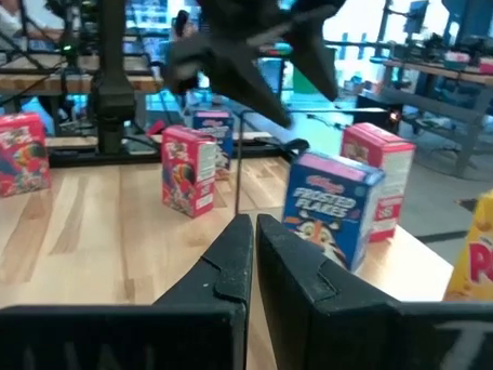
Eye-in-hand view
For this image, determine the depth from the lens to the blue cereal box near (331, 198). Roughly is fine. The z-distance from the camera to the blue cereal box near (331, 198) is 30 cm.
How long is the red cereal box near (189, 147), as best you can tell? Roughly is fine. A ruler laid along the red cereal box near (189, 147) would read about 13 cm.
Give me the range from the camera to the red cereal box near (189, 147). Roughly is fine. Along the camera's viewing axis, the red cereal box near (189, 147) is 50 cm out.
